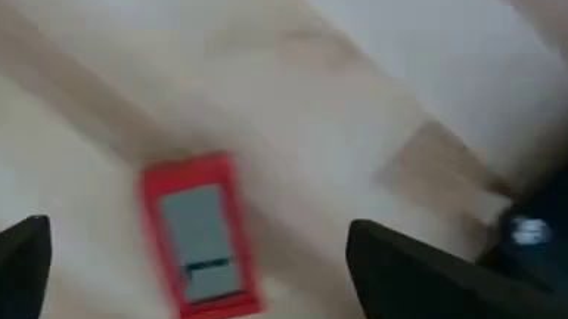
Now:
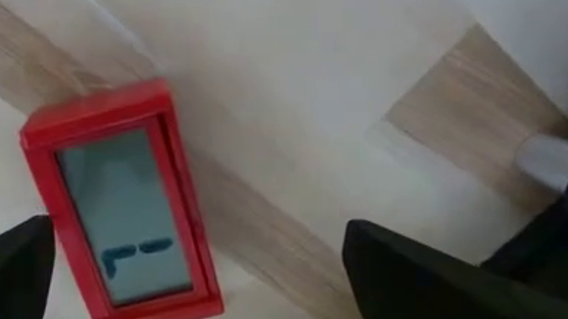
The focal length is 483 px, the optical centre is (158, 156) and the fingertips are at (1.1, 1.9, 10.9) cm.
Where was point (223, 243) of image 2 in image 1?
[266, 265]
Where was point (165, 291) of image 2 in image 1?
[223, 295]
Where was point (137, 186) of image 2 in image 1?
[208, 222]
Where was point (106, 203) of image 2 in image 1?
[188, 232]
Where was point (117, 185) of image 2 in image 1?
[195, 221]
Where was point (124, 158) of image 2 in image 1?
[200, 203]
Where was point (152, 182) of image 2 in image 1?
[219, 219]
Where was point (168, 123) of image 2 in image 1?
[232, 181]
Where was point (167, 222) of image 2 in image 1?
[228, 246]
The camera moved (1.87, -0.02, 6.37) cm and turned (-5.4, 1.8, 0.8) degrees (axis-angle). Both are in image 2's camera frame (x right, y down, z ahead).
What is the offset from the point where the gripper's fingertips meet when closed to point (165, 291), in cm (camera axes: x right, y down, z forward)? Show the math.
Match in image 1: (223, 295)
Lens distortion: small
With the camera's turn undone = (223, 295) rotated by (5.4, -1.8, -0.8) degrees = (208, 246)
Disparity in y = 246 - 291 = -45 px
Pixels from centre = 246 - 156 = 90 px
Depth = (focal length * move down - pixels from centre * move ahead) / disparity = (483 * (-0.02) - 90 * 6.37) / (-45) = (-9.66 - 573.3) / (-45) = -582.96 / (-45) = 13.0 cm
Right of the camera = (x - centre x) * depth / focal length = (165 - 158) * 13.0 / 483 = 0.2 cm
Down from the camera = (y - centre y) * depth / focal length = (291 - 156) * 13.0 / 483 = 3.6 cm
From the fingertips = (right, down, depth) - fingertips = (0.2, 3.6, 13.0) - (1.1, 1.9, 10.9) = (-0.9, 1.7, 2.1) cm
Between the fingers? no
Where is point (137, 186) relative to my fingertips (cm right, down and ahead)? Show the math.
Match in image 1: (208, 222)
Lens distortion: small
With the camera's turn undone = (208, 222) rotated by (5.4, -1.8, -0.8) degrees = (193, 175)
Disparity in x = 193 - 137 = 56 px
Pixels from centre = 193 - 158 = 35 px
Depth = (focal length * move right - pixels from centre * move ahead) / disparity = (483 * 1.87 - 35 * 6.37) / 56 = (903.21 - 222.95) / 56 = 680.26 / 56 = 12.1 cm
Right of the camera = (x - centre x) * depth / focal length = (137 - 158) * 12.1 / 483 = -0.5 cm
Down from the camera = (y - centre y) * depth / focal length = (186 - 156) * 12.1 / 483 = 0.8 cm
From the fingertips = (right, down, depth) - fingertips = (-0.5, 0.8, 12.1) - (1.1, 1.9, 10.9) = (-1.6, -1.1, 1.2) cm
Between the fingers? maybe
